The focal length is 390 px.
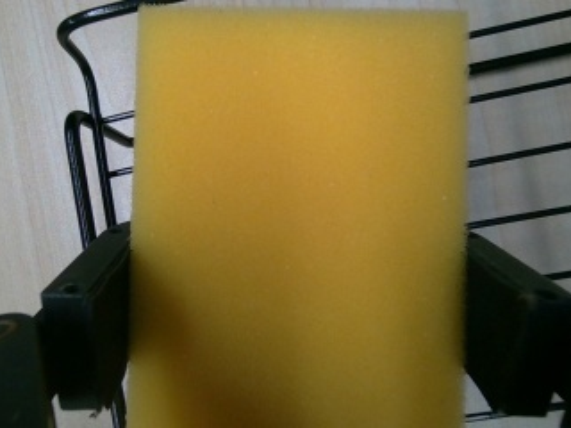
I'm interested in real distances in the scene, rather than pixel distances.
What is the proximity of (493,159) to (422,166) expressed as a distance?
0.10 m

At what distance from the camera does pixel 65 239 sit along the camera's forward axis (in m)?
0.15

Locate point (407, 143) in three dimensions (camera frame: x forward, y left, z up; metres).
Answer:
(0.069, -0.021, 0.012)

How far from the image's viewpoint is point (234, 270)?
6.7 cm

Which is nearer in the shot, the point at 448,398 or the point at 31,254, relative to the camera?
the point at 448,398

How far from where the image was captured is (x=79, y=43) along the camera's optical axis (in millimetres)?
152

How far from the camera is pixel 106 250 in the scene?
0.228ft

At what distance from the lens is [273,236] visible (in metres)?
0.07

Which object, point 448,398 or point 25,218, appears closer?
point 448,398

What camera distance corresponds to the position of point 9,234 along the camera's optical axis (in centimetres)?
15.2

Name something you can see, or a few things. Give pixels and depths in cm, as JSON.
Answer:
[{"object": "sponge", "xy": [298, 214], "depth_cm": 6.8}]

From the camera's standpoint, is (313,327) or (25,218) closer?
(313,327)

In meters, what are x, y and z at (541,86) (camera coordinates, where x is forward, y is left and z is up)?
(0.148, -0.091, 0.046)

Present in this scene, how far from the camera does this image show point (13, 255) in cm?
15.2

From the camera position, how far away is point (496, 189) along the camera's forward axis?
148 mm

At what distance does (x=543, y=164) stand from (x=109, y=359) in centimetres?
15.4

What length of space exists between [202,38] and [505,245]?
0.427ft
